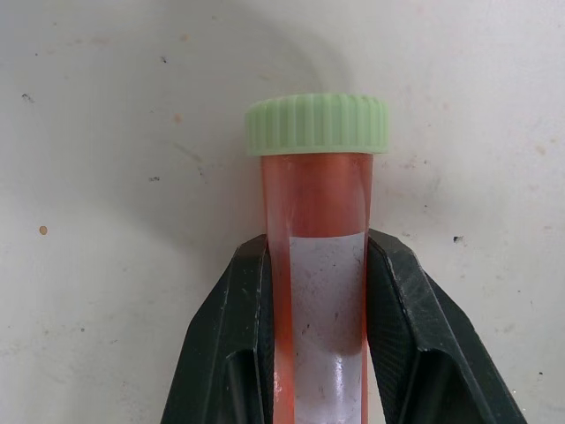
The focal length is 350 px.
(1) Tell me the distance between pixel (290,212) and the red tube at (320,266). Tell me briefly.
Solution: Approximately 1.4 centimetres.
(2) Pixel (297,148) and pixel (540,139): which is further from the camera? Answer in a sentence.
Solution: The farther one is pixel (540,139).
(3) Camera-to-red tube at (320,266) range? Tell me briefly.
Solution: About 7.9 centimetres from the camera.
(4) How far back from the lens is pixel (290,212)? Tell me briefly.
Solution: Close to 8.0 centimetres.
